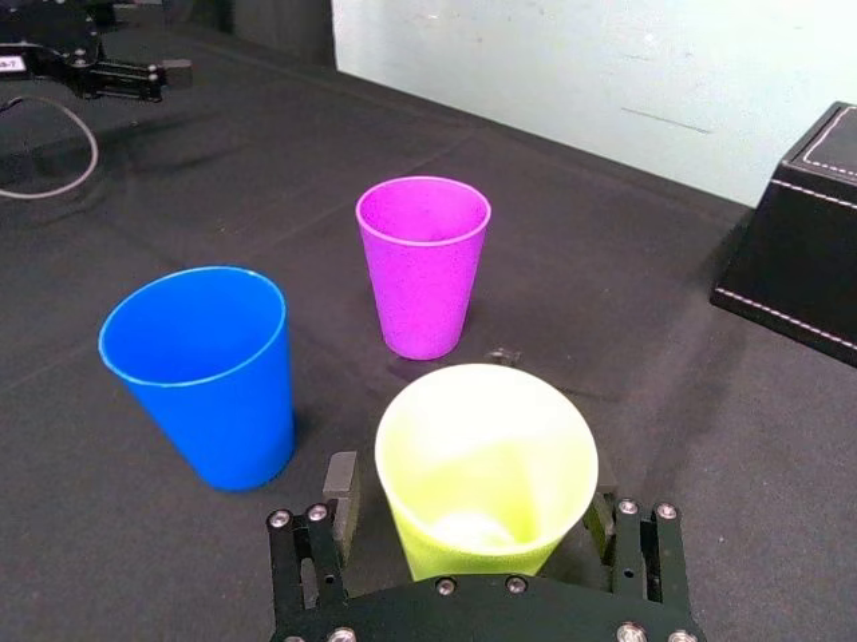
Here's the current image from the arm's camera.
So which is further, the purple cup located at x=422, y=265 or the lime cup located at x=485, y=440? The purple cup.
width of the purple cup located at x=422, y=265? 5.5 centimetres.
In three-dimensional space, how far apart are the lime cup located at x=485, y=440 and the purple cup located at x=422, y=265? 8.5 centimetres.
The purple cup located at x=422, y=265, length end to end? 9.4 centimetres.
